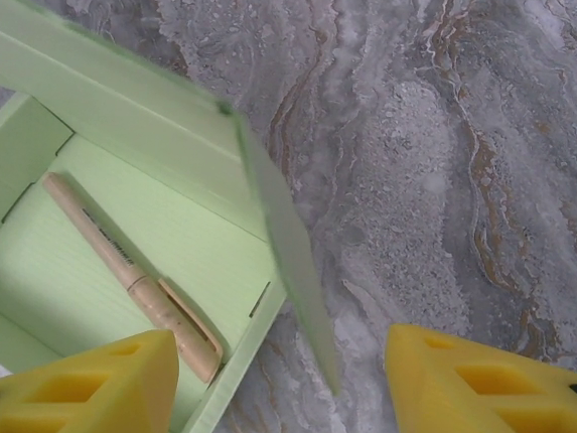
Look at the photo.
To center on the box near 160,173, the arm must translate left.
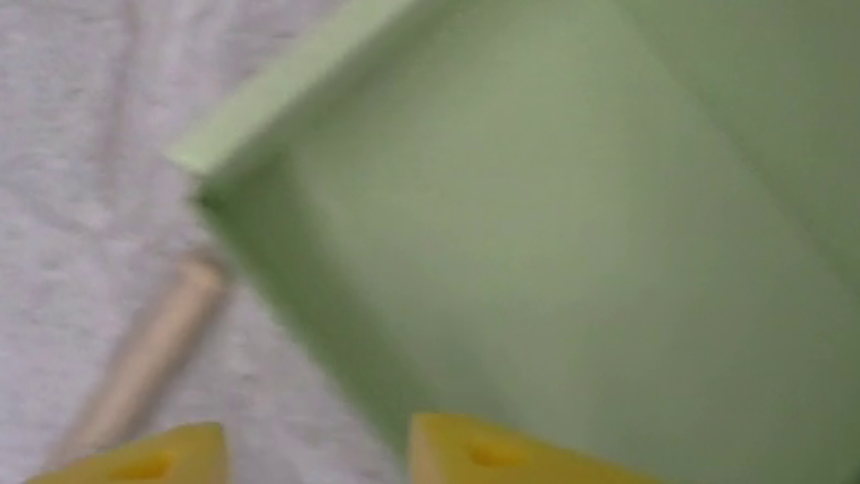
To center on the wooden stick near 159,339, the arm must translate left.
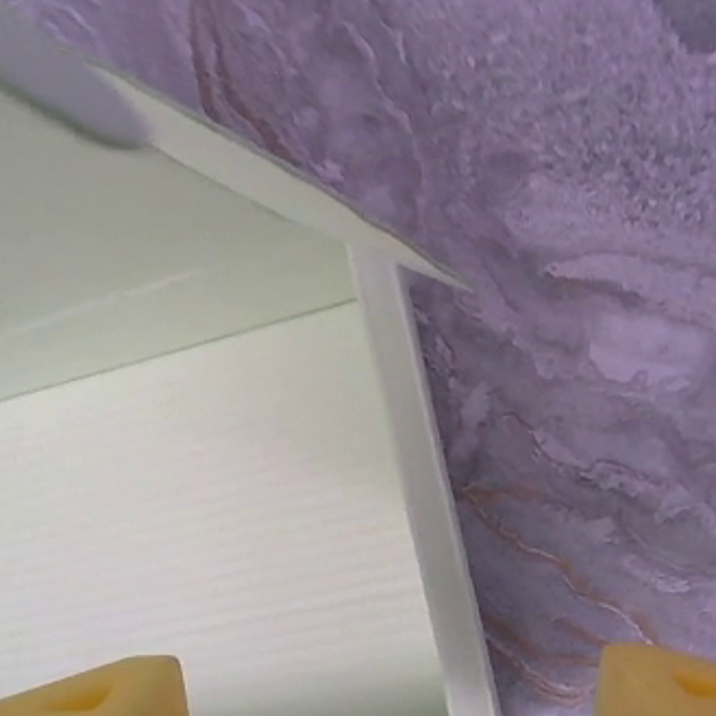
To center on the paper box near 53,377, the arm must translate left.
